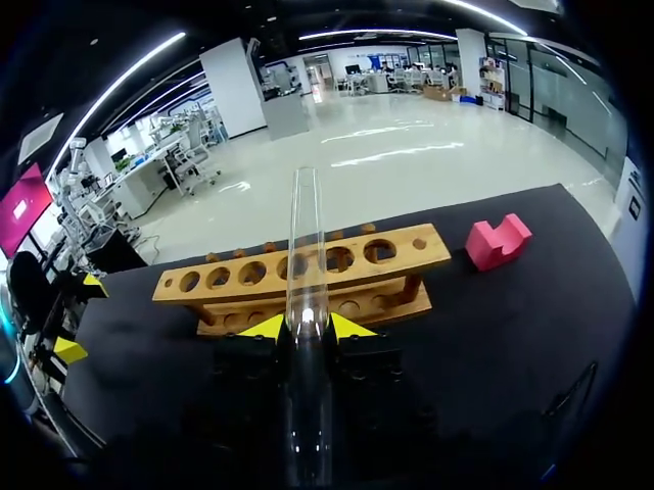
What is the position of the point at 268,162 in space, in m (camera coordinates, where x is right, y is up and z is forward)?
(-0.610, 1.008, 2.747)

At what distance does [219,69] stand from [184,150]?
7.816 ft

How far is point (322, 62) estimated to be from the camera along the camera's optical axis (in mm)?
4779

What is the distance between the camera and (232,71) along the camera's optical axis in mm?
3339

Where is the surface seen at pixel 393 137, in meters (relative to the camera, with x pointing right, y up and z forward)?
(1.113, 1.394, 2.622)

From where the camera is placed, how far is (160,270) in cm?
30.9

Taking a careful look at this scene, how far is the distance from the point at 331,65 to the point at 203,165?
15.848 ft

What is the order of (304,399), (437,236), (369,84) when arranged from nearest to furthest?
(304,399) < (437,236) < (369,84)

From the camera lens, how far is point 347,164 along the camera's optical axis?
2.244 m

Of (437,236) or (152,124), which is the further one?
(152,124)

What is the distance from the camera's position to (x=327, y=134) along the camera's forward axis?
10.267ft

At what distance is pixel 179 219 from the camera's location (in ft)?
7.173

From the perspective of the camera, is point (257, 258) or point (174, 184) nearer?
point (257, 258)

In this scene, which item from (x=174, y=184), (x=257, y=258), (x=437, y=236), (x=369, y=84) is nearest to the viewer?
(x=437, y=236)

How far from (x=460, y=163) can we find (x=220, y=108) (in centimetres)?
466.6

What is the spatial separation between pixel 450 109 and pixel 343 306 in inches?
207.73

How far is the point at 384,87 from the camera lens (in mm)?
4861

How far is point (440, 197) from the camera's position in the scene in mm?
1560

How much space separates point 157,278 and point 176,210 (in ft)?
8.673

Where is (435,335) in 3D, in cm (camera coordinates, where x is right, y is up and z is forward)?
(10.8, -8.7, 15.5)

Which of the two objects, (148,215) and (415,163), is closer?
(415,163)

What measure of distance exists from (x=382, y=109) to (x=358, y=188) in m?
3.083

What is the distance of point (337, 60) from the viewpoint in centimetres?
473.8
